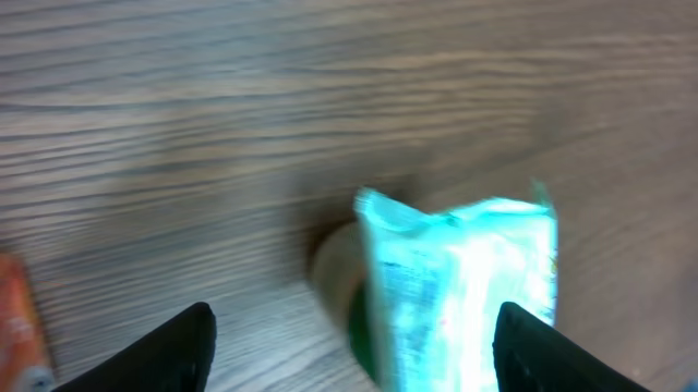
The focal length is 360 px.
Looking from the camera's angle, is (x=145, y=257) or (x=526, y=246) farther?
(x=145, y=257)

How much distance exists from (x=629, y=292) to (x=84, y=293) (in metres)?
0.459

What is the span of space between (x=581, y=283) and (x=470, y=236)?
0.914ft

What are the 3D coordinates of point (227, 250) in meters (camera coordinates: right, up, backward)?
(-0.068, -0.030, -0.196)

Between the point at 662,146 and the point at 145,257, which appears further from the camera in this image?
the point at 662,146

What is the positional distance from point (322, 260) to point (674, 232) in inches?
15.45

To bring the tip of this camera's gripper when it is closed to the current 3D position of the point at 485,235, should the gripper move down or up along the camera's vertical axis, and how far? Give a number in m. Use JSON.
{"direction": "up", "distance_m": 0.021}

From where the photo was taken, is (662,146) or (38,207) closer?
(38,207)

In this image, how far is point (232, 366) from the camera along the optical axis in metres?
0.210

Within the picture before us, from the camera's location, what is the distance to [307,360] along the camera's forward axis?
22.8 cm

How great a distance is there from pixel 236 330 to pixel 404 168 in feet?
0.466

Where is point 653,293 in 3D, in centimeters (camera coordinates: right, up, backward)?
(32.5, -10.4, -37.5)

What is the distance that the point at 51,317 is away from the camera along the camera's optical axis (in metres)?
0.169

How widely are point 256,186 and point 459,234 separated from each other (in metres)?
0.119

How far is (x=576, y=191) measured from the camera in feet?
0.978

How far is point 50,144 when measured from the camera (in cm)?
15.7

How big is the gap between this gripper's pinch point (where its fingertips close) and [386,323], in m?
0.034

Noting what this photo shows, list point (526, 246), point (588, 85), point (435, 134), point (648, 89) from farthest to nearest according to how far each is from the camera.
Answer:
point (648, 89), point (588, 85), point (435, 134), point (526, 246)

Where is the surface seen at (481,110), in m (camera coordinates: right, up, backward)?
(0.091, 0.060, -0.245)

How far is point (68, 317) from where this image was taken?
0.172 metres

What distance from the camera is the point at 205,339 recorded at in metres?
0.090

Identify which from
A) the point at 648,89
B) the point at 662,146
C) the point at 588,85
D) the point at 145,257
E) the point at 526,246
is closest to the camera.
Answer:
the point at 526,246

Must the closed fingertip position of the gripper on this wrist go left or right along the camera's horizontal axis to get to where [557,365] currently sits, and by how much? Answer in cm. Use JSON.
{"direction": "right", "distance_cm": 3.9}

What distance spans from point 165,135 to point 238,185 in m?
0.043

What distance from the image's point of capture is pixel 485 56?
23.7cm

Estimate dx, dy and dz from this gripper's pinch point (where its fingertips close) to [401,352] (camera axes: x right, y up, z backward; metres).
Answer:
(0.019, -0.020, -0.027)

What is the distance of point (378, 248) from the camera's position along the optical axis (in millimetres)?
118
